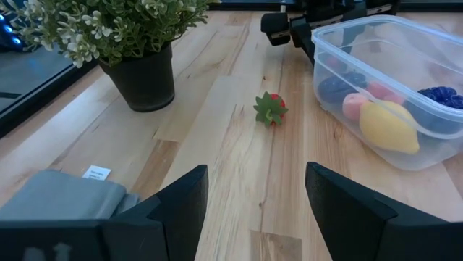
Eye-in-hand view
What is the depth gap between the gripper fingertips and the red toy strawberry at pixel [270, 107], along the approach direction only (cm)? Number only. 16.1
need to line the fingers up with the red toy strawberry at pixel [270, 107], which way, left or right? right
